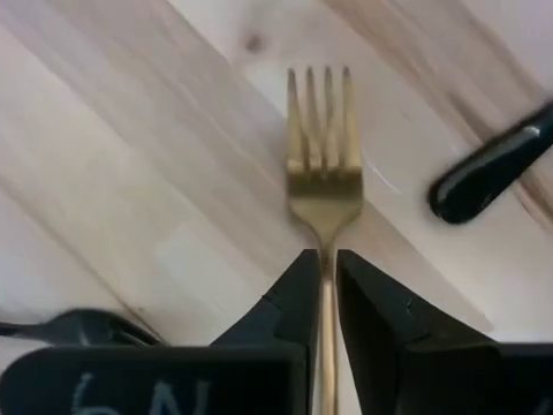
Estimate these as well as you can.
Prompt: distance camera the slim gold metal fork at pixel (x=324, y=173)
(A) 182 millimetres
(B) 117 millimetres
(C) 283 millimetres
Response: (B)

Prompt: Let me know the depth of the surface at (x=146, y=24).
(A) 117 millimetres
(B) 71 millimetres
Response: (A)

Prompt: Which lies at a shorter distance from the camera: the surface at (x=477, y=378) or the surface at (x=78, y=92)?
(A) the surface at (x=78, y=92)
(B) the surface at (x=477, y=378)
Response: (B)

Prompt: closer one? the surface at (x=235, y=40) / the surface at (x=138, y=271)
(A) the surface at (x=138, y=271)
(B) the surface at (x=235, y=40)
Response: (B)

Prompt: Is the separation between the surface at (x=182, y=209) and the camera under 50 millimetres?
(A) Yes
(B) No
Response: (B)

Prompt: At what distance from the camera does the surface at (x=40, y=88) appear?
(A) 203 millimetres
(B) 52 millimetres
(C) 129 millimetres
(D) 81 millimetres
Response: (C)

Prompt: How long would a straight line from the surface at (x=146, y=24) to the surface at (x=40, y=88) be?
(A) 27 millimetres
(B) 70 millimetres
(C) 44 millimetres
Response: (C)

